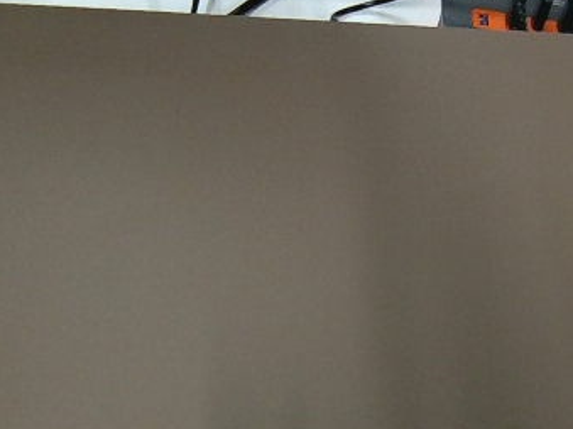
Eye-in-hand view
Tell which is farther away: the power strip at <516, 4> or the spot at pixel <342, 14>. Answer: Of the power strip at <516, 4> and the spot at pixel <342, 14>, the more remote from the camera is the spot at pixel <342, 14>.
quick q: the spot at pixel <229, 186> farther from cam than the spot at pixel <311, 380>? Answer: Yes.
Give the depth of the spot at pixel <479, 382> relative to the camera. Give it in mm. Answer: The estimated depth of the spot at pixel <479, 382> from the camera is 272mm.
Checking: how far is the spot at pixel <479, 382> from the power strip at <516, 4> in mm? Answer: Measured point to point, the spot at pixel <479, 382> and the power strip at <516, 4> are 191mm apart.
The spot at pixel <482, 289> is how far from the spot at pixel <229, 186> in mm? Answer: The spot at pixel <482, 289> lies at a distance from the spot at pixel <229, 186> of about 107mm.
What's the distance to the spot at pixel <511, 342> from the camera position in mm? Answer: The range from the camera to the spot at pixel <511, 342> is 281mm.
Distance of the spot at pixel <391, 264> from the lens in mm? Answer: The depth at the spot at pixel <391, 264> is 297mm.
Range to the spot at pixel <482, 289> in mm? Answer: The photo places the spot at pixel <482, 289> at a depth of 293mm.
